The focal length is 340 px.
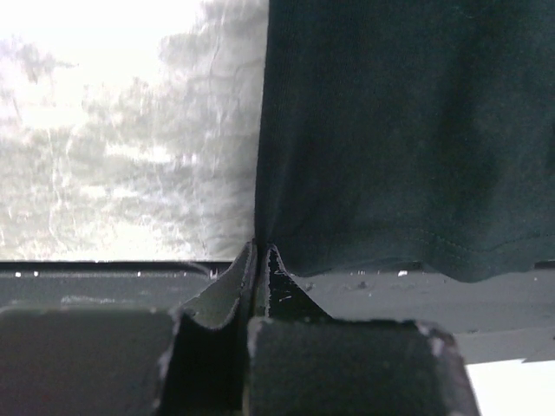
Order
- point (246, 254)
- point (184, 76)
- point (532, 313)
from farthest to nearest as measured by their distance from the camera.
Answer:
point (532, 313)
point (246, 254)
point (184, 76)

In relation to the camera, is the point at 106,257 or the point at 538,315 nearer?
the point at 106,257

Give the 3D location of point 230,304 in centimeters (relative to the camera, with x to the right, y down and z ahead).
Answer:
(-1.1, 2.3, 8.1)

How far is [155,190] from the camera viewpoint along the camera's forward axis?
0.420 feet

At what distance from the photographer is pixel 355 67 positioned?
110 millimetres

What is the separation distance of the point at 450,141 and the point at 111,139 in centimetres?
12.5

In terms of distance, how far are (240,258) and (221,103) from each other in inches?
2.10

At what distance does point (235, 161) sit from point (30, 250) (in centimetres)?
9.0

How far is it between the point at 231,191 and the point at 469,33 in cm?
9.8

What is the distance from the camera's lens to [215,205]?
0.452 ft

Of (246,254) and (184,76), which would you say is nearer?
(184,76)

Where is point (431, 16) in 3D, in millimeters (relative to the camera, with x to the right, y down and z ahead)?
(48, -60, 104)

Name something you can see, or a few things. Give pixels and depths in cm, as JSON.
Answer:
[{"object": "black shirt", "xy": [399, 130], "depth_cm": 12.6}]

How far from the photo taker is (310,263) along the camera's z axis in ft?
0.524

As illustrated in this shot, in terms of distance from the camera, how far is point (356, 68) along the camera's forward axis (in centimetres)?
11.0

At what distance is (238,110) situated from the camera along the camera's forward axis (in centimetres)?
11.4

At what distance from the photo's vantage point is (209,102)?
111 millimetres

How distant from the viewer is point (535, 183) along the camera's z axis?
149 mm
